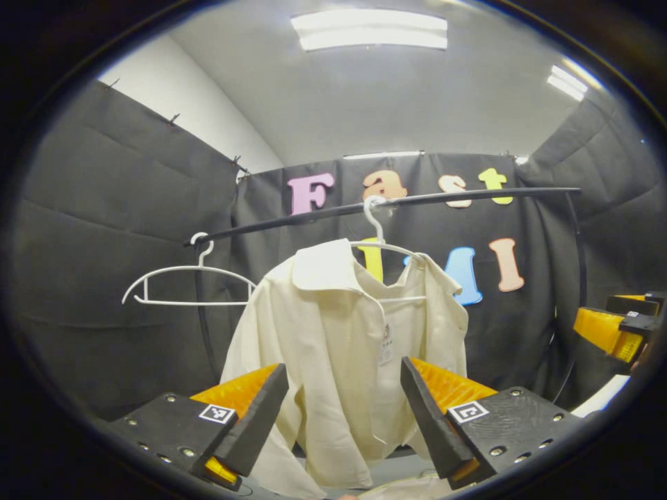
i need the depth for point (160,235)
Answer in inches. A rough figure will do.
Maybe 30 in.

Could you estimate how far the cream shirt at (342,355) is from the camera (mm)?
297 mm from the camera.

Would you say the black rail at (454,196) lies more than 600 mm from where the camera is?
no

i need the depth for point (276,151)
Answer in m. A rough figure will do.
It's about 2.98 m away.

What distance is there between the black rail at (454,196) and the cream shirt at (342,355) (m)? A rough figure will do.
They're about 0.38 m apart.

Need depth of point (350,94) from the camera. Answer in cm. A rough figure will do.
I'd estimate 191 cm.

